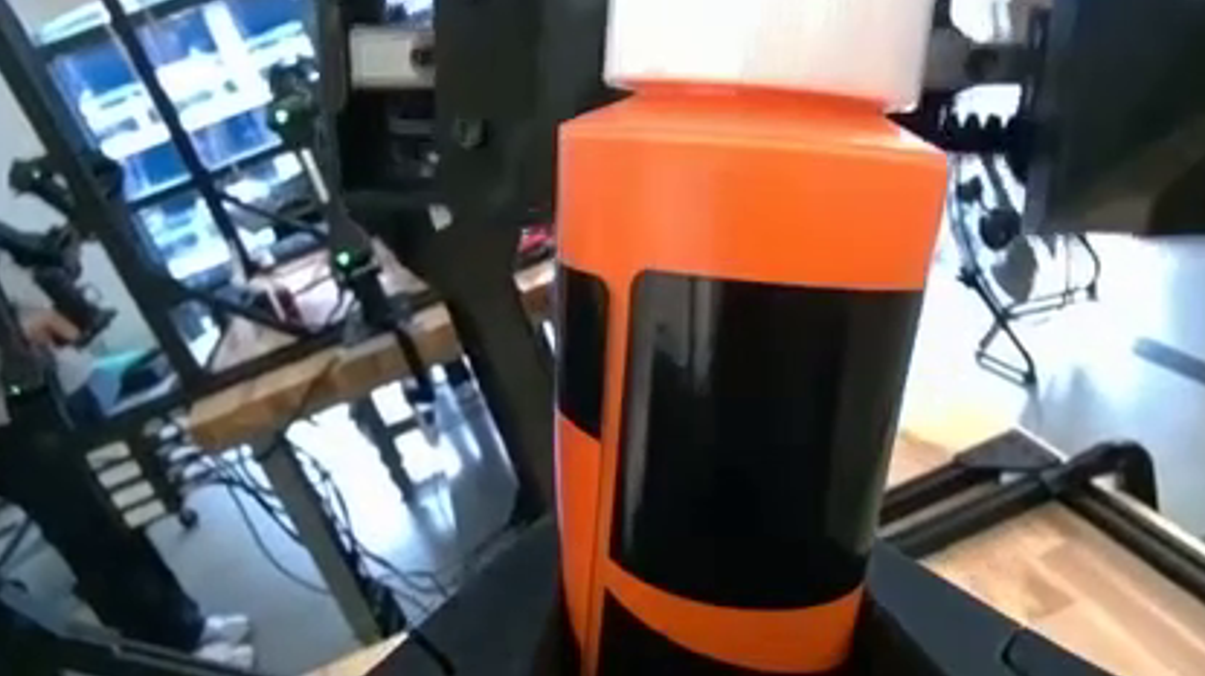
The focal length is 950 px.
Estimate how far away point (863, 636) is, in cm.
8.3
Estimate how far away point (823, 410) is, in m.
0.07
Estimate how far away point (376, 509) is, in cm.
280.7
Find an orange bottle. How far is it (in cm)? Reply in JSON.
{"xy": [747, 190], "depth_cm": 6.7}
